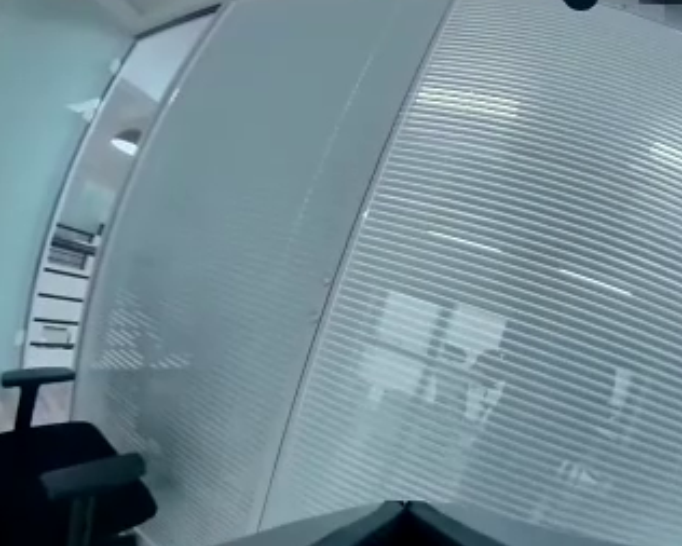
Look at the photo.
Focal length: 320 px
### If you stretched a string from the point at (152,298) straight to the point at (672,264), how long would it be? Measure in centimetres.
154.0cm.

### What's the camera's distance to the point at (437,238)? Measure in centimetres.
75.4cm.

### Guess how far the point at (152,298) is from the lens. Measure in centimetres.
113.1cm.

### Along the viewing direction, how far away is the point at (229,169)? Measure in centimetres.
111.0cm.

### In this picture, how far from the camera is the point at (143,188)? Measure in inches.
52.0in.

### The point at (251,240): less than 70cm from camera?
No.

